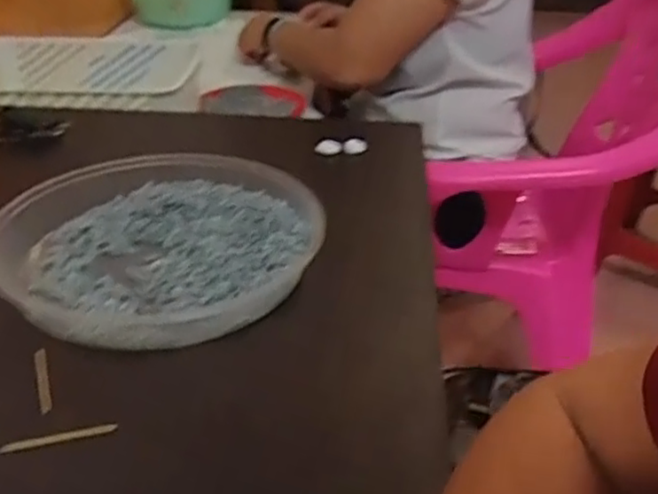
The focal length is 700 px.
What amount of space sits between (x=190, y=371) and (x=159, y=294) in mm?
73

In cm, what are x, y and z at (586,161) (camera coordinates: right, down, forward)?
(35.2, -11.6, 94.1)

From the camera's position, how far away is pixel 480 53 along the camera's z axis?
1.055 metres

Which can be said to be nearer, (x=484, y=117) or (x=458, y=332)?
(x=484, y=117)

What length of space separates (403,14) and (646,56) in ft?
1.537

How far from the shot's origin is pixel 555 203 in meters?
1.136

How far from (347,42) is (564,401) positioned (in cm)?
94.4

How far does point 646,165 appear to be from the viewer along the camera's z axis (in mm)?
932

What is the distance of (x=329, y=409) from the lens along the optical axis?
447mm

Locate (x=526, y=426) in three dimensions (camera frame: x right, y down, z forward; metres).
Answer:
(0.087, 0.079, 0.303)

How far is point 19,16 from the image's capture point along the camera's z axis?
65.04 inches

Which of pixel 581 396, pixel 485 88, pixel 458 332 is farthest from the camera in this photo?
pixel 458 332

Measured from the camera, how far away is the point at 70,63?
103.0 cm

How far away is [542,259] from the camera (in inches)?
47.64

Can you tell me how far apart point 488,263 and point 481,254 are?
2.4 centimetres

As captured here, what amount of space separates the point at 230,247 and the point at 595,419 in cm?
31.0

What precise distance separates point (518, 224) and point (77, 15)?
1.154 m

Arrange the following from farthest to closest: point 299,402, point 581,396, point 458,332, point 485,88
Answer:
point 458,332 → point 485,88 → point 299,402 → point 581,396

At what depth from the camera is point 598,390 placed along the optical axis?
0.988 ft

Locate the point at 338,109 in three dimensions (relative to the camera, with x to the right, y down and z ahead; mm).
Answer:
(16, -226, 1152)

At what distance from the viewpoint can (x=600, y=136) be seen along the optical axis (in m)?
1.297

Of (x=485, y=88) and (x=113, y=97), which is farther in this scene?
(x=485, y=88)
